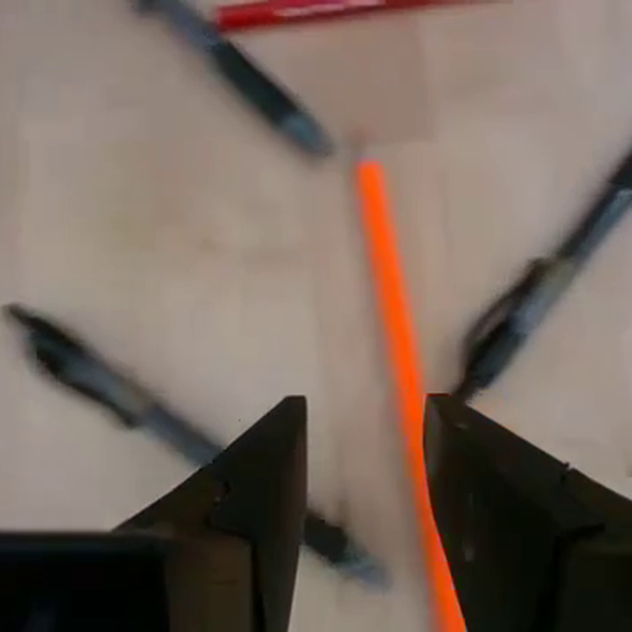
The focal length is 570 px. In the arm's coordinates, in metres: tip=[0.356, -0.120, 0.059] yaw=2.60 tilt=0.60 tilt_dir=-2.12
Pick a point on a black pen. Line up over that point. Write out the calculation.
Black pen: at (509, 322)
Going straight down, the gripper lands at: (335, 439)
Offset right in the picture ≈ 0.054 m
Offset up in the picture ≈ 0.035 m
Picture right, in the arm's axes = (cos(yaw), sin(yaw)) = (cos(2.60), sin(2.60)) = (-0.857, 0.516)
Picture up, in the arm's axes = (-sin(yaw), cos(yaw)) = (-0.516, -0.857)
Move = offset right * picture right + offset up * picture up = 0.054 * (-0.857, 0.516) + 0.035 * (-0.516, -0.857) = (-0.064, -0.002) m
New position = tip + move = (0.356, -0.120) + (-0.064, -0.002) = (0.292, -0.122) m
Length of the move = sqrt((-0.064)^2 + (-0.002)^2) = 0.064 m
Lined up before moving (within 0.02 m)? 0.064 >= 0.02, so no
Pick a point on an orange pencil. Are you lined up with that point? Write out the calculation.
Orange pencil: at (369, 169)
Going straight down, the gripper lands at: (335, 439)
Offset right in the picture ≈ 0.013 m
Offset up in the picture ≈ 0.087 m
Picture right, in the arm's axes = (cos(yaw), sin(yaw)) = (cos(2.60), sin(2.60)) = (-0.857, 0.516)
Picture up, in the arm's axes = (-sin(yaw), cos(yaw)) = (-0.516, -0.857)
Move = offset right * picture right + offset up * picture up = 0.013 * (-0.857, 0.516) + 0.087 * (-0.516, -0.857) = (-0.056, -0.068) m
New position = tip + move = (0.356, -0.120) + (-0.056, -0.068) = (0.300, -0.188) m
Length of the move = sqrt((-0.056)^2 + (-0.068)^2) = 0.088 m
Lined up (within 0.02 m)? 0.088 >= 0.02, so no
